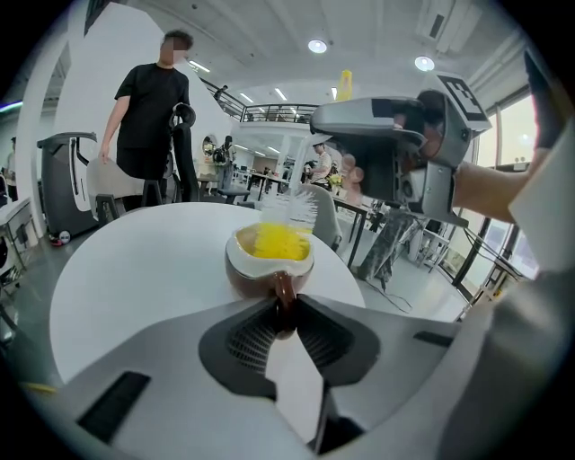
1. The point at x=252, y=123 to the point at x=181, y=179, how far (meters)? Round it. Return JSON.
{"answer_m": 4.98}
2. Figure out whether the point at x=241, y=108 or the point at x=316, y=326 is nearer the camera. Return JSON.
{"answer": "point at x=316, y=326"}
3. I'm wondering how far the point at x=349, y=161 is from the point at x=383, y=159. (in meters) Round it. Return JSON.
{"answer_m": 0.04}
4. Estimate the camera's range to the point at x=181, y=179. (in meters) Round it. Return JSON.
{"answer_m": 0.74}
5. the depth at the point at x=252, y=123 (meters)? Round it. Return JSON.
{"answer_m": 4.17}
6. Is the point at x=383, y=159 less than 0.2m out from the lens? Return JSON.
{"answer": true}
